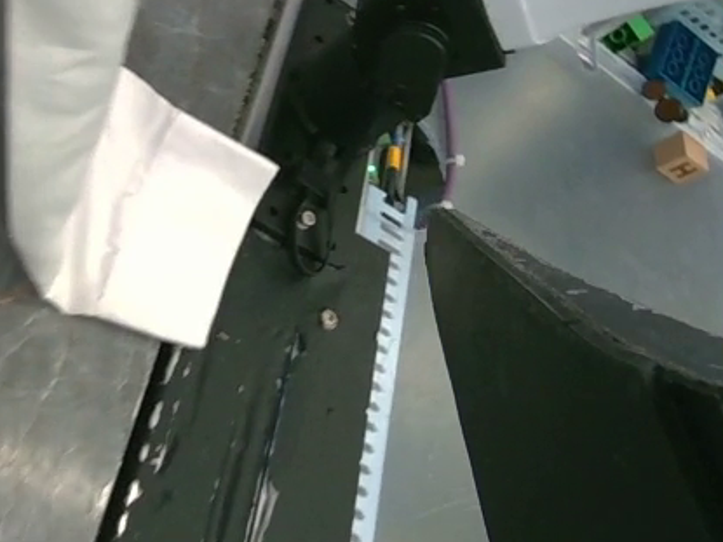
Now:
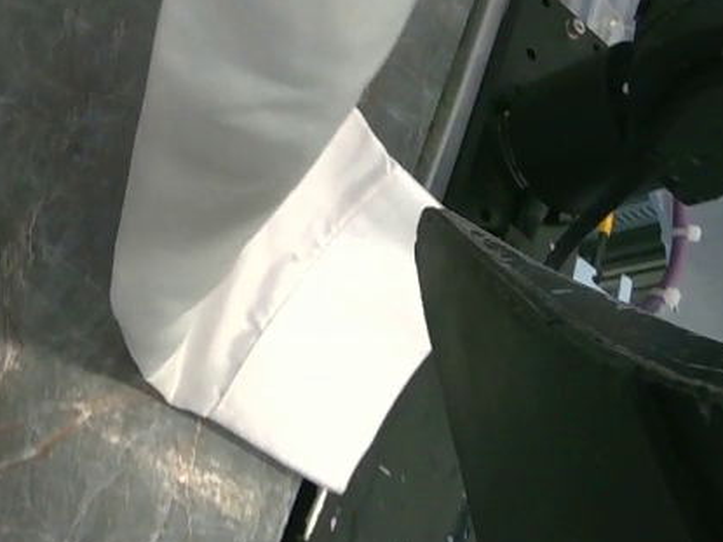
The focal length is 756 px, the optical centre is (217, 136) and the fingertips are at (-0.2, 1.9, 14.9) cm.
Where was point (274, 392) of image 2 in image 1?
[135, 289]
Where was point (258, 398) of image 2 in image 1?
[123, 294]
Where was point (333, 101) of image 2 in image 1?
[108, 54]
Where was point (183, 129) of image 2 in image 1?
[33, 88]
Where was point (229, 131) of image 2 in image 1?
[58, 84]
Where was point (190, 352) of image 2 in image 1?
[72, 272]
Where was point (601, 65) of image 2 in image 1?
[350, 34]
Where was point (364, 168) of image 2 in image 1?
[160, 118]
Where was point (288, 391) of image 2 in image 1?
[143, 285]
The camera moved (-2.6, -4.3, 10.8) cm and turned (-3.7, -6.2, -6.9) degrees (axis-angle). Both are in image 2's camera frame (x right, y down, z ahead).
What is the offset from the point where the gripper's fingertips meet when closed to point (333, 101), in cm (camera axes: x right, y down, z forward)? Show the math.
In image 1: (108, 54)
Lens distortion: small
With the camera's turn undone = (108, 54) rotated by (3.7, 6.2, 6.9) degrees = (203, -2)
Shift in x = 203 - 333 = -130 px
Pixels from centre = 203 - 217 = -14 px
Depth = (focal length * move right - pixels from centre * move ahead) / shift = (756 * (-2.6) - (-14) * 10.8) / (-130) = (-1965.6 - (-151.2)) / (-130) = -1814.4 / (-130) = 14.0 cm
Right of the camera = (x - centre x) * depth / focal length = (333 - 217) * 14.0 / 756 = 2.1 cm
Down from the camera = (y - centre y) * depth / focal length = (101 - 136) * 14.0 / 756 = -0.6 cm
From the fingertips = (right, down, depth) - fingertips = (2.1, -0.6, 14.0) - (-0.2, 1.9, 14.9) = (2.3, -2.5, -0.9) cm
Between the fingers? no
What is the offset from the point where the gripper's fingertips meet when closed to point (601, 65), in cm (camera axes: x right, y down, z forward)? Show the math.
In image 1: (350, 34)
Lens distortion: small
With the camera's turn undone = (350, 34) rotated by (3.7, 6.2, 6.9) degrees = (453, 3)
Shift in x = 453 - 601 = -148 px
Pixels from centre = 453 - 217 = 236 px
Depth = (focal length * move right - pixels from centre * move ahead) / shift = (756 * (-2.6) - 236 * 10.8) / (-148) = (-1965.6 - 2548.8) / (-148) = -4514.4 / (-148) = 30.5 cm
Right of the camera = (x - centre x) * depth / focal length = (601 - 217) * 30.5 / 756 = 15.5 cm
Down from the camera = (y - centre y) * depth / focal length = (65 - 136) * 30.5 / 756 = -2.9 cm
From the fingertips = (right, down, depth) - fingertips = (15.5, -2.9, 30.5) - (-0.2, 1.9, 14.9) = (15.7, -4.8, 15.6) cm
Between the fingers? no
